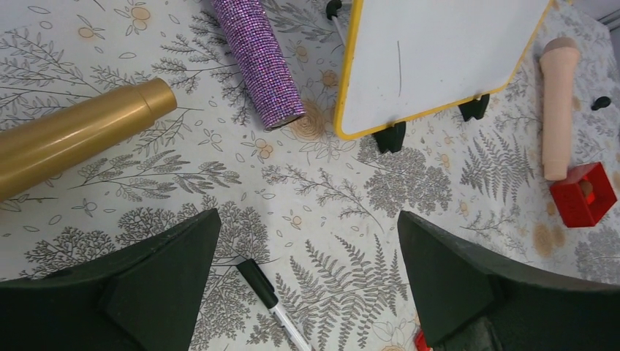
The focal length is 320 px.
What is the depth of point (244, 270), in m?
0.231
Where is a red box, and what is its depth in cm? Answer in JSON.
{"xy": [582, 208], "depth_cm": 42.4}
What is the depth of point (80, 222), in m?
0.201
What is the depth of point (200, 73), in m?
0.256
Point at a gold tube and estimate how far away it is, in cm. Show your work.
Pixel: (48, 144)
Edges: (67, 107), (91, 156)
Size in the image = √((91 - 67)² + (156 - 107)²) = 55 px
Actual size ≈ 3.1 cm
Depth = focal length × actual size / size in the image = 320 × 3.1 / 55 = 18.0 cm
